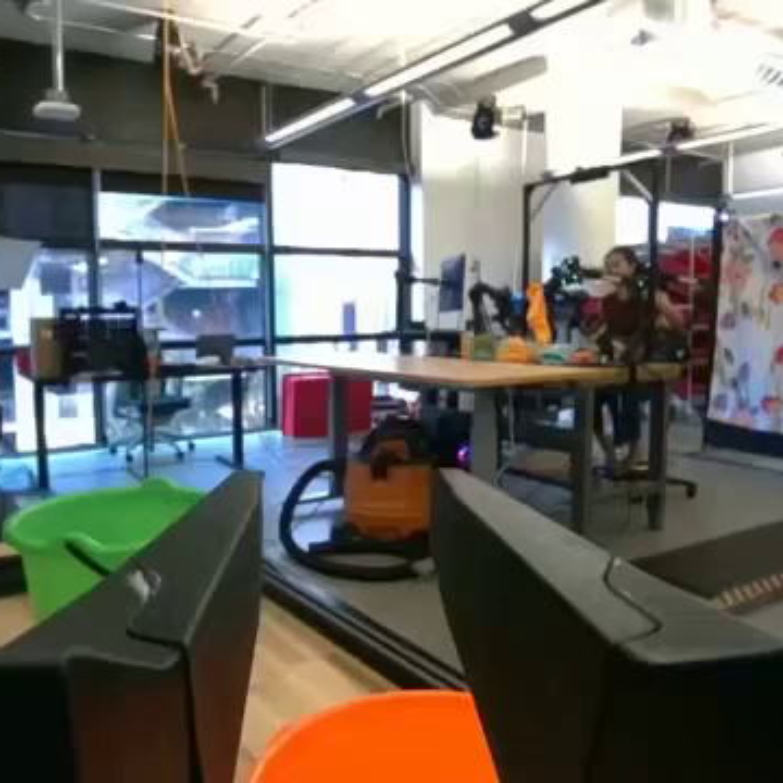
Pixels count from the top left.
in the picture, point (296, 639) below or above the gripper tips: below
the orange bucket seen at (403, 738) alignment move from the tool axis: right 35 millimeters / down 193 millimeters
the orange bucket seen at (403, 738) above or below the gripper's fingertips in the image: below
